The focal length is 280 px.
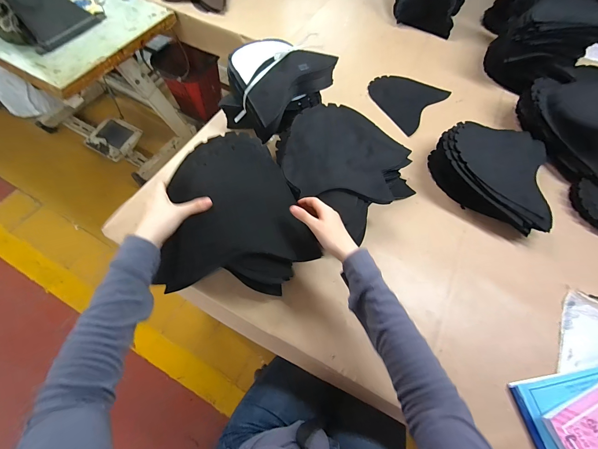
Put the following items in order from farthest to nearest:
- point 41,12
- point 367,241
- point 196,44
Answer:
point 196,44, point 41,12, point 367,241

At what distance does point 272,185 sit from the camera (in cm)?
49.8

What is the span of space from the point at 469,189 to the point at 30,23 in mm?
1363

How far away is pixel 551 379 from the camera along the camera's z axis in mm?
502

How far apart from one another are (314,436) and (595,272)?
0.701 metres

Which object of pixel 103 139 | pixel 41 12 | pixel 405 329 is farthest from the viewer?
pixel 103 139

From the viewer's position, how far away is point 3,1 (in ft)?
2.680

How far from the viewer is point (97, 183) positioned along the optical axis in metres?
1.458

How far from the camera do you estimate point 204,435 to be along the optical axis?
1.008m

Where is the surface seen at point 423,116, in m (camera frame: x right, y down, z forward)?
(0.370, -0.320, 0.820)

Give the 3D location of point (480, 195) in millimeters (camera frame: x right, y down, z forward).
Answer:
(411, -65, 625)

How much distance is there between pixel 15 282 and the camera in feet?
4.093

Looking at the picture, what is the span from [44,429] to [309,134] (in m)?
0.554

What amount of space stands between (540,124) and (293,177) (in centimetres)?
68.0

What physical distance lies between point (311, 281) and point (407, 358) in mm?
246

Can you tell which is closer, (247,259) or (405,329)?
(405,329)

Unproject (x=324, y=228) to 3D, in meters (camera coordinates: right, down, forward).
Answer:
(0.043, 0.006, 0.467)

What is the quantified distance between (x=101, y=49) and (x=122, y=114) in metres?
0.743

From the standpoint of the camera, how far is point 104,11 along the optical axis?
40.36 inches

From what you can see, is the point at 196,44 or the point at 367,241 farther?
the point at 196,44

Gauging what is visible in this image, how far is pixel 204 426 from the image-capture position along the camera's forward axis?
102.4cm

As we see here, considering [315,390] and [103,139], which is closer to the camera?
[315,390]

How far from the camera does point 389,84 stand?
34.66 inches
